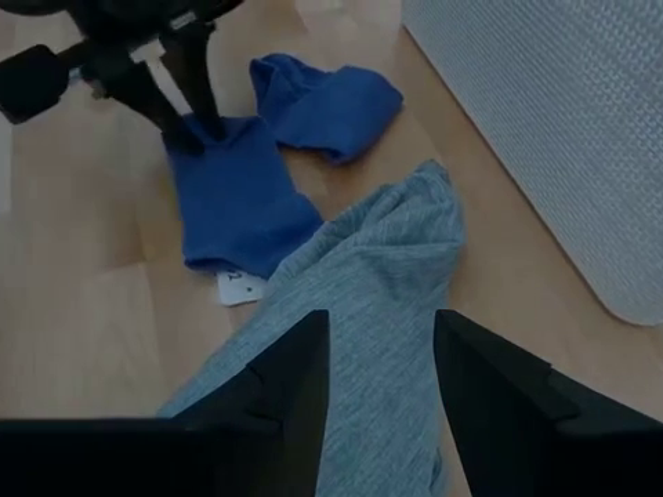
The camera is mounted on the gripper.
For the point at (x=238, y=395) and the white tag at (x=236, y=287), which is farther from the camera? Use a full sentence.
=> Between the point at (x=238, y=395) and the white tag at (x=236, y=287), the one lying at greater depth is the white tag at (x=236, y=287).
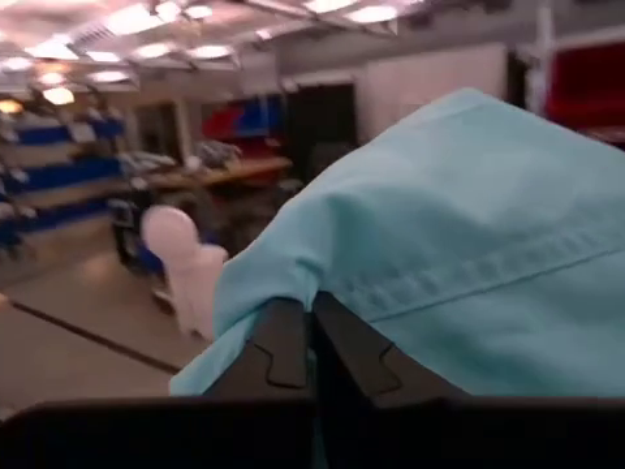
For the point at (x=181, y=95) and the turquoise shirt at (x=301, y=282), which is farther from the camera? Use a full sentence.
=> Between the point at (x=181, y=95) and the turquoise shirt at (x=301, y=282), the one lying at greater depth is the point at (x=181, y=95).
